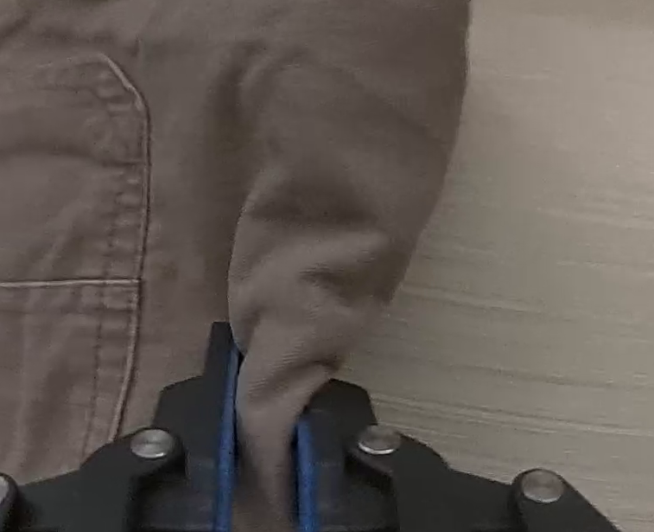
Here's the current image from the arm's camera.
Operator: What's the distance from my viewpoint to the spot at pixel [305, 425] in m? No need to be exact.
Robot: 0.08 meters.
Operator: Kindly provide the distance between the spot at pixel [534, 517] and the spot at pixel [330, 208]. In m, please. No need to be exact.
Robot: 0.06 meters.
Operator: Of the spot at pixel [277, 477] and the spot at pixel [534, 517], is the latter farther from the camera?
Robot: No.
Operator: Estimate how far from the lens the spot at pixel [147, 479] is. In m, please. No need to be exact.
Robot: 0.07 meters.
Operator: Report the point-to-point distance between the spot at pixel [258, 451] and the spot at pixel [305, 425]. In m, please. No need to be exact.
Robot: 0.01 meters.
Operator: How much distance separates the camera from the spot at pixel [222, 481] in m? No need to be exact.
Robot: 0.07 meters.
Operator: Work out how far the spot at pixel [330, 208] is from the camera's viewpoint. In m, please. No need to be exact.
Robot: 0.10 meters.
